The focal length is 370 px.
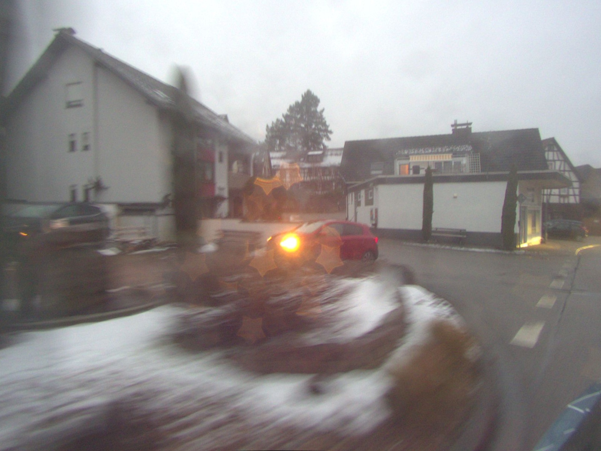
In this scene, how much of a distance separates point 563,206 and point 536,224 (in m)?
21.7

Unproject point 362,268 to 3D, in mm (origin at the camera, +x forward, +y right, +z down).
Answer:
(9227, 1494, 1003)

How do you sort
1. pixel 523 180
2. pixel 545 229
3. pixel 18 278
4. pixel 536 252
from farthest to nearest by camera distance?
pixel 545 229 > pixel 523 180 > pixel 536 252 > pixel 18 278

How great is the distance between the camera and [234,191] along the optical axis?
99.2 ft

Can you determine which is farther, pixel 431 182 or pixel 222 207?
pixel 222 207

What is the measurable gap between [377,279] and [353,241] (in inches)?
165

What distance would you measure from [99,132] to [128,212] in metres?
8.95

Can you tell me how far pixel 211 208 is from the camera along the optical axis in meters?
23.8

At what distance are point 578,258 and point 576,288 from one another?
33.5 feet

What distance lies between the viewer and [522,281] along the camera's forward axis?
1016 centimetres

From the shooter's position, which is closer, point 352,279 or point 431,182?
point 352,279

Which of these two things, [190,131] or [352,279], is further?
[352,279]

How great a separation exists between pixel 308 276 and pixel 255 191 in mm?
10070

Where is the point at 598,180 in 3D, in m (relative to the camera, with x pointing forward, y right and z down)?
(50.80, 38.80, -5.58)

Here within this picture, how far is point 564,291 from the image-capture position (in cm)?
883

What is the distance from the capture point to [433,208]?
72.4 feet

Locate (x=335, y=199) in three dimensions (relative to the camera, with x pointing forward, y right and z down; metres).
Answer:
(58.80, 5.51, -3.89)

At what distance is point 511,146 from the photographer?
34468 mm

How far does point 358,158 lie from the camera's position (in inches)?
1513

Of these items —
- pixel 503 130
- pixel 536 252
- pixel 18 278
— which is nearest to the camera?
pixel 18 278

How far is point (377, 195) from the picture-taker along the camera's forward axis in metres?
26.2

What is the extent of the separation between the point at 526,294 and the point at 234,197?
979 inches

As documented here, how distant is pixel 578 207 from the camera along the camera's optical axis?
145 ft
